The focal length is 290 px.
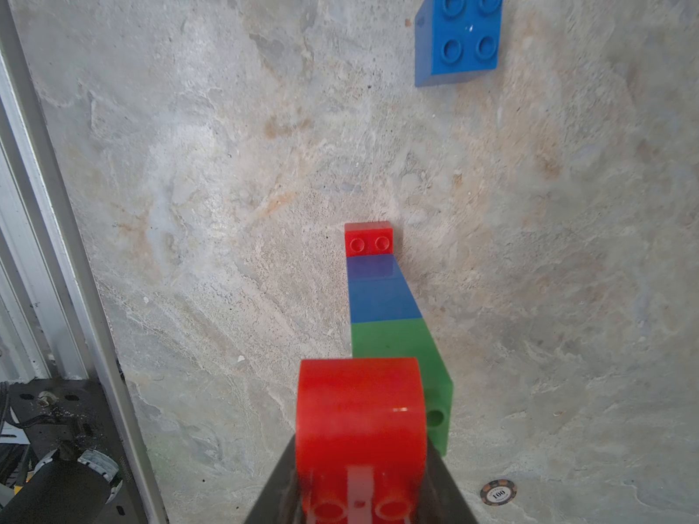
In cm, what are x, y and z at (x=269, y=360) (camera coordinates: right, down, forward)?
(-6.9, 8.0, 25.4)

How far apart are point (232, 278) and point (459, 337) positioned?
0.191 metres

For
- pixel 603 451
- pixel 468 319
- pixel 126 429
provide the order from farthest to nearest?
pixel 603 451
pixel 126 429
pixel 468 319

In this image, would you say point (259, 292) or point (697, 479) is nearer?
point (259, 292)

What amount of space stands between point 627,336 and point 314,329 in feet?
0.898

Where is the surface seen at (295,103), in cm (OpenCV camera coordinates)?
(-3.3, -9.1, 18.6)

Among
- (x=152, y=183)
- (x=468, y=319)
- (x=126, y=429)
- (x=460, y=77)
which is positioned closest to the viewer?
(x=460, y=77)

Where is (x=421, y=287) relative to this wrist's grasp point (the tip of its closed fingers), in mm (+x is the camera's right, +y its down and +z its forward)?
(53, -35, 136)

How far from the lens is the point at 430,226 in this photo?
0.698 ft

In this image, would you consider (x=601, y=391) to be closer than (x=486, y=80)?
No

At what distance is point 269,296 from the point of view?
9.15 inches

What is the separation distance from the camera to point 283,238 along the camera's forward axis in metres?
0.216

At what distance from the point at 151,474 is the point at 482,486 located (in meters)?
0.347

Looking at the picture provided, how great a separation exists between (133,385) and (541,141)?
1.214 feet

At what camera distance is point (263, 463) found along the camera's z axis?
0.298 metres

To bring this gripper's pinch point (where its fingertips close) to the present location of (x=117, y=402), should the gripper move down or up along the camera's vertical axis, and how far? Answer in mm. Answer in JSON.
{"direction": "down", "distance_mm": 62}

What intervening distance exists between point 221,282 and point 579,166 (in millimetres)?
269

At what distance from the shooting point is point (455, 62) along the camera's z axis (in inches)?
5.68

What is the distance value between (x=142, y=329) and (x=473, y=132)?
286mm

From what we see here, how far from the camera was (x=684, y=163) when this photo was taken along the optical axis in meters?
0.198

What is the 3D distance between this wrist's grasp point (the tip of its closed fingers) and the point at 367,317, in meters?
0.045

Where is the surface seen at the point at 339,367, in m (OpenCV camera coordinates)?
(-0.002, 0.026, 0.078)

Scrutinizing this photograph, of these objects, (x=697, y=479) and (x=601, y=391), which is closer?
(x=601, y=391)

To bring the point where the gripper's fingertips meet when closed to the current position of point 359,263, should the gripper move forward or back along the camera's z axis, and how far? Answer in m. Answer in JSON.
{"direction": "forward", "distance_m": 0.090}

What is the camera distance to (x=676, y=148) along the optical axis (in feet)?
0.639

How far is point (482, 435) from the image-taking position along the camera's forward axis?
0.942 ft

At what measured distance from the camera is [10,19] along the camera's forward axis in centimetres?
17.5
